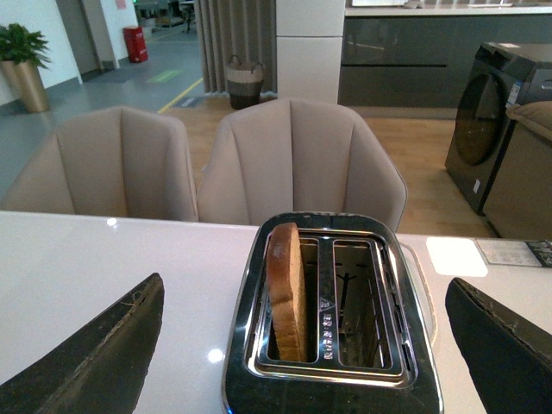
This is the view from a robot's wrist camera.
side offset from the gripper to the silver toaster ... 2.9 cm to the right
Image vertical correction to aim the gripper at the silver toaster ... down
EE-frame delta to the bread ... 0.2 cm to the left, 10.9 cm down and 11.3 cm forward
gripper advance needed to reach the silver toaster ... 5.7 cm
